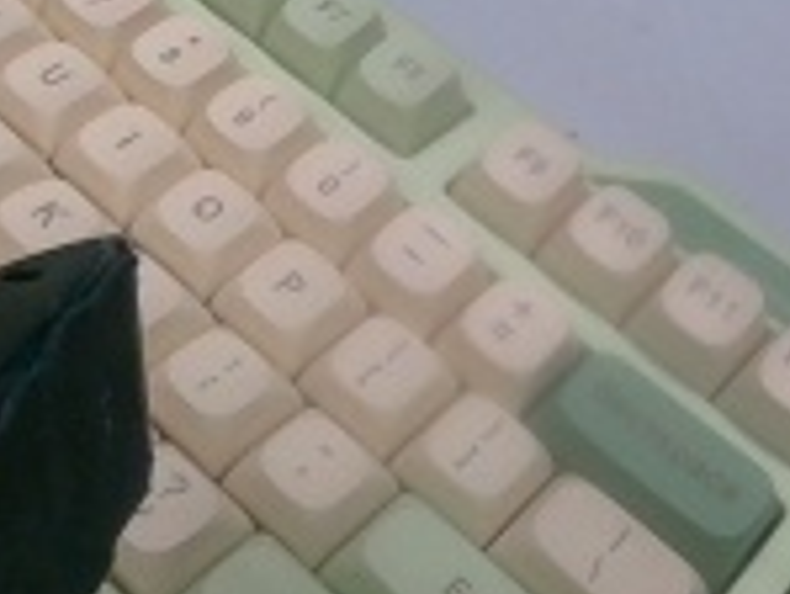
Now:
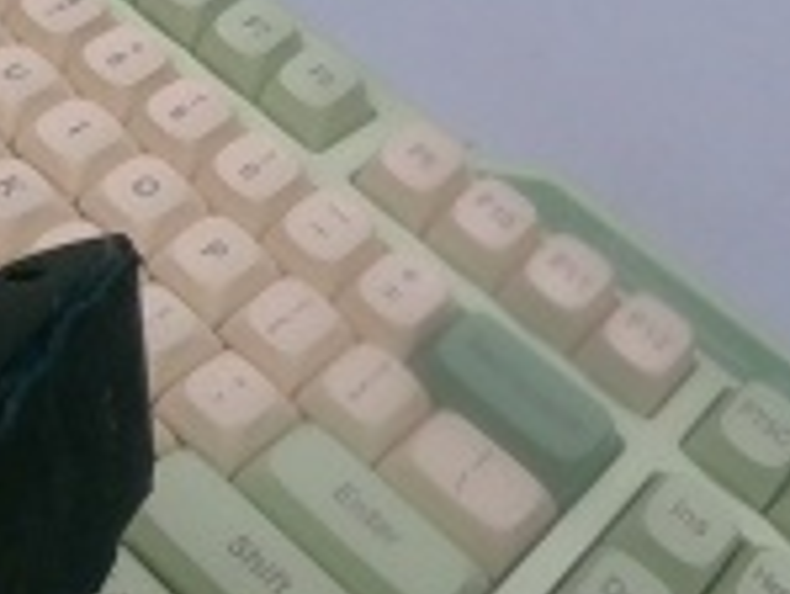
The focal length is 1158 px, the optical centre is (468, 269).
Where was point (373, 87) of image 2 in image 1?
[469, 78]
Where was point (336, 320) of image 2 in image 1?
[437, 367]
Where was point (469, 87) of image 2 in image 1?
[569, 68]
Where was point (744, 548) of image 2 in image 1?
out of view
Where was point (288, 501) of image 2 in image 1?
out of view
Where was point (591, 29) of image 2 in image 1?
out of view
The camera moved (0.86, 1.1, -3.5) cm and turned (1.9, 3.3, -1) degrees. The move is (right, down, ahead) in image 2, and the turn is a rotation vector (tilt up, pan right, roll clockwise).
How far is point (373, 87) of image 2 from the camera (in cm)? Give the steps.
In image 1: (469, 78)
Lens distortion: small
With the camera's turn undone = (469, 78) rotated by (-1.9, -3.3, 1) degrees = (405, 116)
Parallax in x = 405 - 373 = 32 px
Pixels from centre = 405 - 468 = -63 px
Depth = (focal length · move right - pixels from centre · move ahead) / parallax = (1158 · 0.86 - (-63) · (-3.5)) / 32 = (995.88 - 220.5) / 32 = 775.38 / 32 = 24.2 cm
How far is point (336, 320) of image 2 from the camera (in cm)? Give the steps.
In image 1: (437, 367)
Lens distortion: small
With the camera's turn undone = (437, 367) rotated by (-1.9, -3.3, 1) degrees = (368, 405)
Parallax in y = 405 - 320 = 85 px
Pixels from centre = 405 - 269 = 136 px
Depth = (focal length · move down - pixels from centre · move ahead) / parallax = (1158 · 1.1 - 136 · (-3.5)) / 85 = (1273.8 - (-476)) / 85 = 1749.8 / 85 = 20.6 cm
